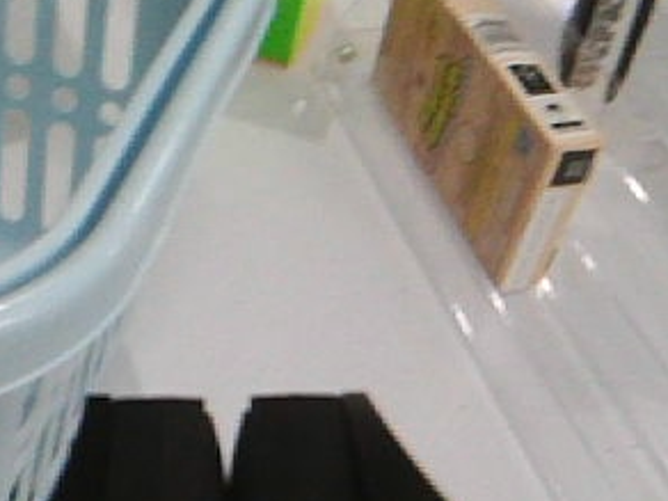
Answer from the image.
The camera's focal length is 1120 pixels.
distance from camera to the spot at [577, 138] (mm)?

458

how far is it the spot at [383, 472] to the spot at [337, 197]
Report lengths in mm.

445

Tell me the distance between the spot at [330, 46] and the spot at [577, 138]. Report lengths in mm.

185

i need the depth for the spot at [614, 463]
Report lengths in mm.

461

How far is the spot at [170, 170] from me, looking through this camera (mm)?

257

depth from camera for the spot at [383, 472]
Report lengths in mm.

98

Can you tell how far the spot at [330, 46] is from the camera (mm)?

601

